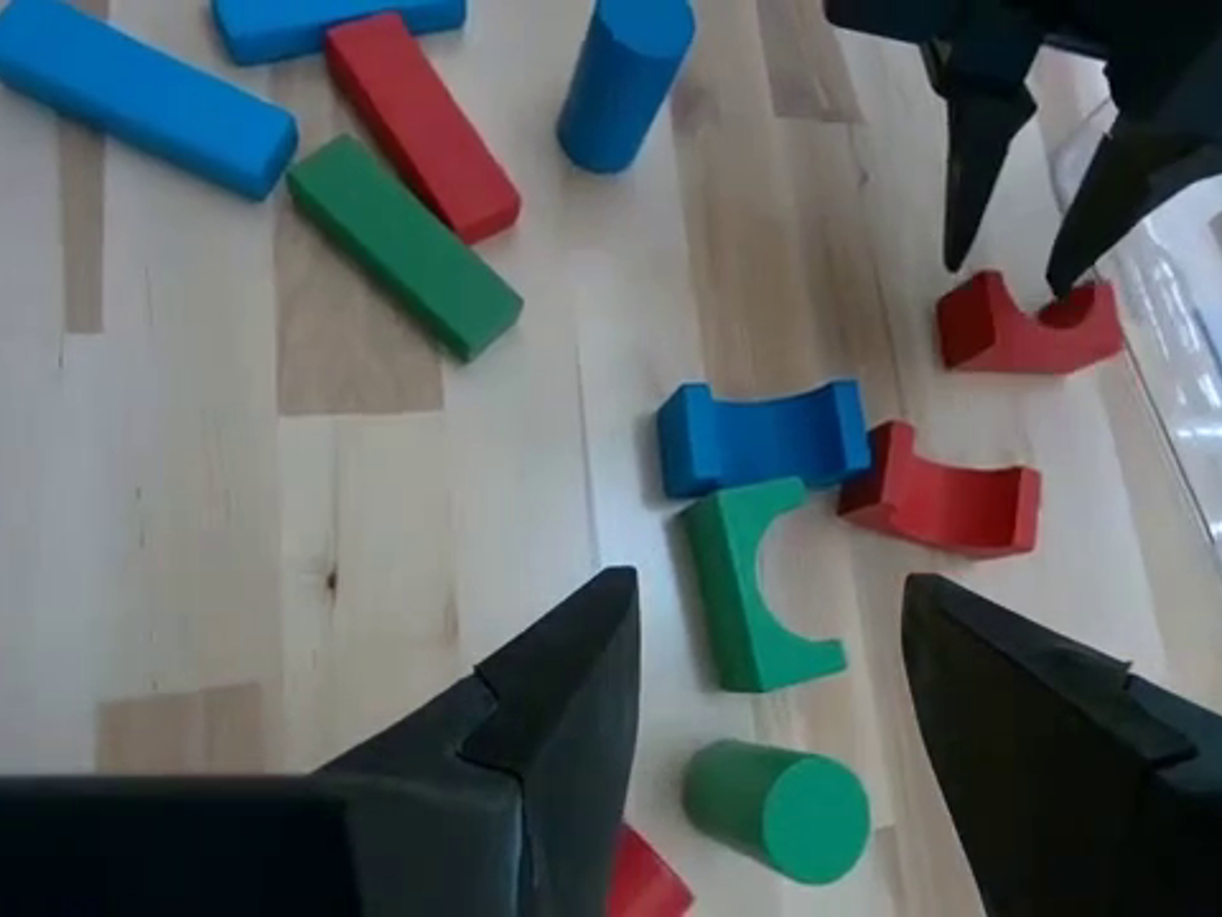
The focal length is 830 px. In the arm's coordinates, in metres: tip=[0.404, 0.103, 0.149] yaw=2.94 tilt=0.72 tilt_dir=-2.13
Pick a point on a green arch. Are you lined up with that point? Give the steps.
Green arch: at (749, 597)
Going straight down, the gripper lands at: (594, 668)
Gap right in the picture: about 0.040 m
Gap up in the picture: about 0.020 m
Picture right, in the arm's axes = (cos(yaw), sin(yaw)) = (cos(2.94), sin(2.94)) = (-0.980, 0.200)
Picture up, in the arm's axes = (-sin(yaw), cos(yaw)) = (-0.200, -0.980)
Move = gap right * picture right + gap up * picture up = 0.040 * (-0.980, 0.200) + 0.020 * (-0.200, -0.980) = (-0.043, -0.012) m
New position = tip + move = (0.404, 0.103) + (-0.043, -0.012) = (0.361, 0.091) m
Distance to move = sqrt((-0.043)^2 + (-0.012)^2) = 0.045 m
Lined up (within 0.02 m)? 0.045 >= 0.02, so no
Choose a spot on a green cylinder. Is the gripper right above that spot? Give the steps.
Green cylinder: at (780, 813)
Going straight down, the gripper lands at: (594, 668)
Gap right in the picture: about 0.037 m
Gap up in the picture: about -0.035 m
Picture right, in the arm's axes = (cos(yaw), sin(yaw)) = (cos(2.94), sin(2.94)) = (-0.980, 0.200)
Picture up, in the arm's axes = (-sin(yaw), cos(yaw)) = (-0.200, -0.980)
Move = gap right * picture right + gap up * picture up = 0.037 * (-0.980, 0.200) + (-0.035) * (-0.200, -0.980) = (-0.029, 0.042) m
New position = tip + move = (0.404, 0.103) + (-0.029, 0.042) = (0.375, 0.145) m
Distance to move = sqrt((-0.029)^2 + 0.042^2) = 0.051 m
Lined up (within 0.02 m)? 0.051 >= 0.02, so no
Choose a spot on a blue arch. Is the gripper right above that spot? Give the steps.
Blue arch: at (759, 436)
Going straight down, the gripper lands at: (594, 668)
Gap right in the picture: about 0.050 m
Gap up in the picture: about 0.076 m
Picture right, in the arm's axes = (cos(yaw), sin(yaw)) = (cos(2.94), sin(2.94)) = (-0.980, 0.200)
Picture up, in the arm's axes = (-sin(yaw), cos(yaw)) = (-0.200, -0.980)
Move = gap right * picture right + gap up * picture up = 0.050 * (-0.980, 0.200) + 0.076 * (-0.200, -0.980) = (-0.064, -0.064) m
New position = tip + move = (0.404, 0.103) + (-0.064, -0.064) = (0.340, 0.039) m
Distance to move = sqrt((-0.064)^2 + (-0.064)^2) = 0.091 m
Lined up (within 0.02 m)? 0.091 >= 0.02, so no
